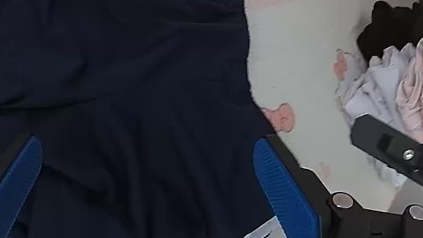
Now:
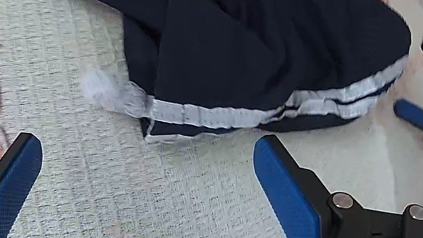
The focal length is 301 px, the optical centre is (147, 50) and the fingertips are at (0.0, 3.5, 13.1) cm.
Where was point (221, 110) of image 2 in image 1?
out of view
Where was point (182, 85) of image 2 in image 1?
out of view
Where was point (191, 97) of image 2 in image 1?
out of view
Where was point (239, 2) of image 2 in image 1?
[107, 182]
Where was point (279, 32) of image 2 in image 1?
[144, 209]
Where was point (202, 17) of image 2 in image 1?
[65, 213]
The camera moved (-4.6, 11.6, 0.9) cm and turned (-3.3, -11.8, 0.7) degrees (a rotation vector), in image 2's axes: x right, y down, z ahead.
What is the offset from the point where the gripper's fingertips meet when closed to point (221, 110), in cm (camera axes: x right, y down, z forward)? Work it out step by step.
Match in image 1: out of view, so can't triangulate
Depth ~ 14.5 cm
Right of the camera ~ 3.7 cm
Down from the camera ~ 3.0 cm
Offset = (right, down, depth) - fingertips = (3.7, 3.0, 14.5) - (0.0, 3.5, 13.1) = (3.7, -0.5, 1.4) cm
Is that point where the fingertips would close? maybe
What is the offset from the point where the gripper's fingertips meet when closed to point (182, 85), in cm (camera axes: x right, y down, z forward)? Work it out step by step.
Match in image 1: out of view, so can't triangulate
Depth ~ 14.5 cm
Right of the camera = (x - centre x) * depth / focal length = (182 - 147) * 14.5 / 301 = 1.7 cm
Down from the camera = (y - centre y) * depth / focal length = (85 - 50) * 14.5 / 301 = 1.7 cm
Offset = (right, down, depth) - fingertips = (1.7, 1.7, 14.5) - (0.0, 3.5, 13.1) = (1.7, -1.8, 1.4) cm
Is that point where the fingertips would close? no
